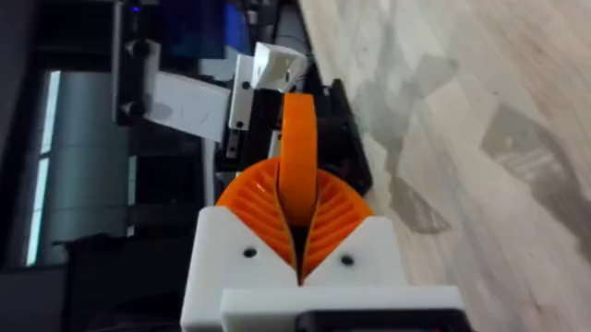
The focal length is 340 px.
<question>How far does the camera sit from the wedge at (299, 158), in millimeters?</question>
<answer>About 177 millimeters.</answer>
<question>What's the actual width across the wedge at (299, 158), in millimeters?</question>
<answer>About 20 millimeters.</answer>
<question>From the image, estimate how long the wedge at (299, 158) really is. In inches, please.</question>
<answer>About 2.9 inches.</answer>
